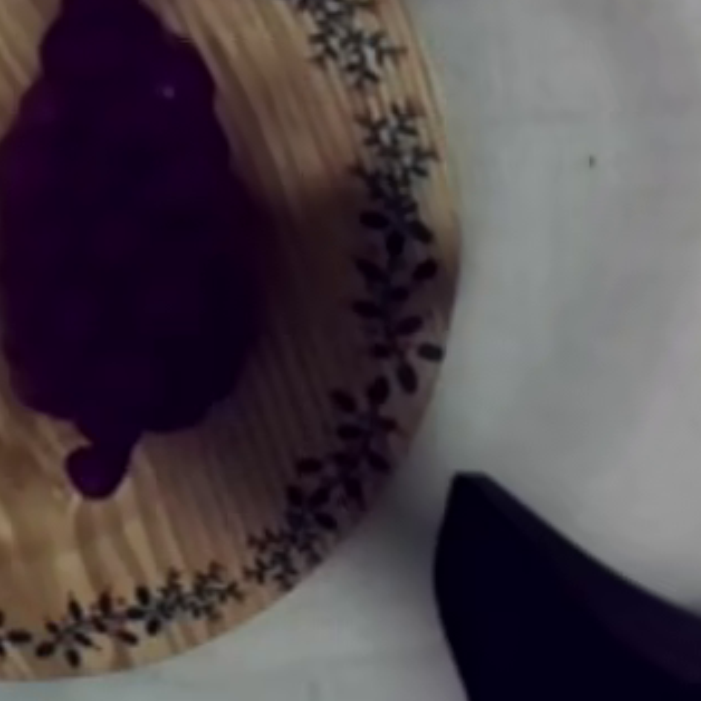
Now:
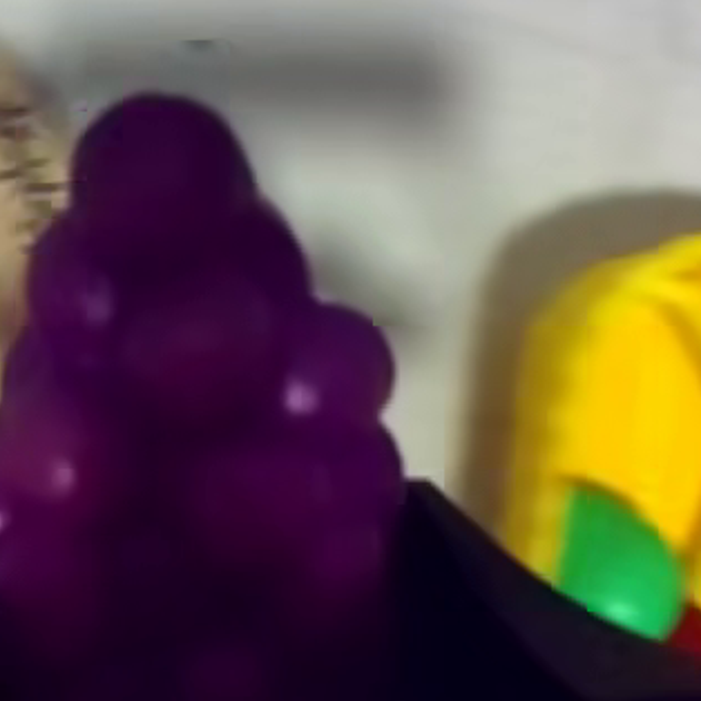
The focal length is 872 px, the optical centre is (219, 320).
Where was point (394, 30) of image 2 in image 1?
out of view
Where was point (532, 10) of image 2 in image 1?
out of view
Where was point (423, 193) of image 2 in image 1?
out of view
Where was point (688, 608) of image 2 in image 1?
out of view
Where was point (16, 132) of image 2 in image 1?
out of view
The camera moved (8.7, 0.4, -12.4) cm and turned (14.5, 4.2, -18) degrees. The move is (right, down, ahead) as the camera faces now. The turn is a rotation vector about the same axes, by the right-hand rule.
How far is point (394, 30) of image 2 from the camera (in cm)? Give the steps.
Same point in image 1: out of view, so can't triangulate
Depth by eye ≈ 33.5 cm
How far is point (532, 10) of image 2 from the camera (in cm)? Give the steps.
Same point in image 1: out of view, so can't triangulate
Depth by eye ≈ 33.0 cm
